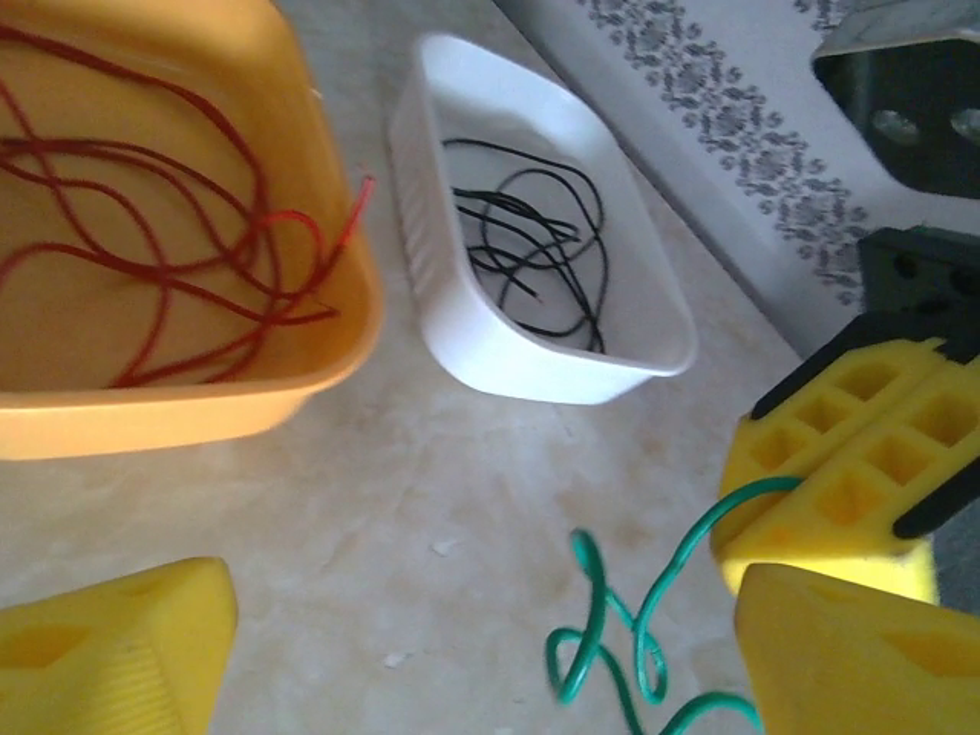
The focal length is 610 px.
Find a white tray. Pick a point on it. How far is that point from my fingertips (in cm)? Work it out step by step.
Where the fingertips would meet: at (485, 592), depth ≈ 9.4 cm
White tray: at (464, 92), depth ≈ 40.9 cm
Ahead = object depth - fingertip depth = 40.9 - 9.4 = 31.5 cm
Right of the fingertips ≈ -1.1 cm
Down from the fingertips ≈ -22.5 cm
Straight-line distance = √(ahead² + right² + down²) = √(31.5² + (-1.1)² + (-22.5)²) = 38.7 cm
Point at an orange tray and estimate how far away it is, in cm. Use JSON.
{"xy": [72, 317], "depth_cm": 23.1}
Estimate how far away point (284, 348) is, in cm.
27.2
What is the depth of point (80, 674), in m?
0.061
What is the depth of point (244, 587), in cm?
21.8
